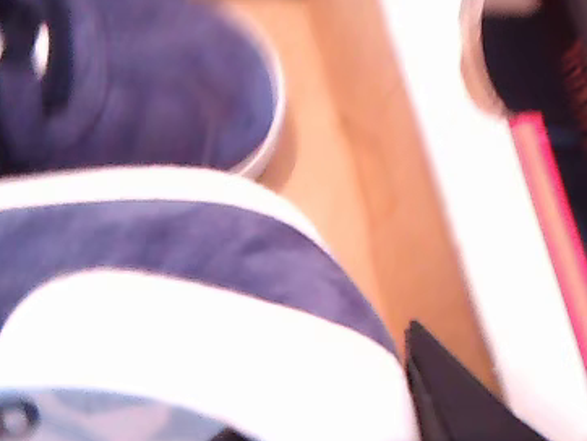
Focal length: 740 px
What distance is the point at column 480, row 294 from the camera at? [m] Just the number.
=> 0.198
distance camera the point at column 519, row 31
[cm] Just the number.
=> 19.5
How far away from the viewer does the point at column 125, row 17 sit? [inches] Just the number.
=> 8.7
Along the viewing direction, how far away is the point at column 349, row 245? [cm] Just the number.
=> 27.7
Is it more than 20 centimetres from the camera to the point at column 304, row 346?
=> no
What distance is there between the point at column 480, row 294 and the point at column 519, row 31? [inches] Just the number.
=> 2.9
